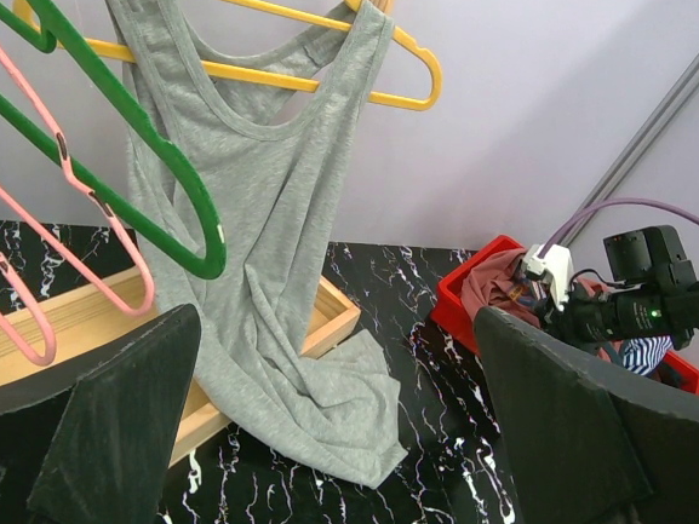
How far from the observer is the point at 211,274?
0.252 meters

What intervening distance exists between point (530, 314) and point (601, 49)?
17.75 inches

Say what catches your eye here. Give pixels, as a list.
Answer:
- yellow hanger (259, 75)

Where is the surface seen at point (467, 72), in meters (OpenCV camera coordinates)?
(0.181, -0.294, 0.724)

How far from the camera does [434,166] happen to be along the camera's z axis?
843 millimetres

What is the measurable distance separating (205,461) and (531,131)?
744 mm

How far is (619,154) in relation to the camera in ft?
3.138

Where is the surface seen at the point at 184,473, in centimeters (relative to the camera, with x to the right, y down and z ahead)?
(-17.9, 23.1, 51.1)

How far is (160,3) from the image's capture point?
37.1 centimetres

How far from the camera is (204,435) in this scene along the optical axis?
0.530m

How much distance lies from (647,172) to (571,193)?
0.143 metres

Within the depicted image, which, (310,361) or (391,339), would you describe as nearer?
(310,361)

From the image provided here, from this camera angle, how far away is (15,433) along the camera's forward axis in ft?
0.210

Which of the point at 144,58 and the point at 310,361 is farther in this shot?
the point at 310,361

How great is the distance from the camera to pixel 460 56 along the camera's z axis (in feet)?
2.301

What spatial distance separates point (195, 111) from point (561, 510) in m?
0.444

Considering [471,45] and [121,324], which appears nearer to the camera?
[121,324]

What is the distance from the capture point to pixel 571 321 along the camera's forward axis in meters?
0.588
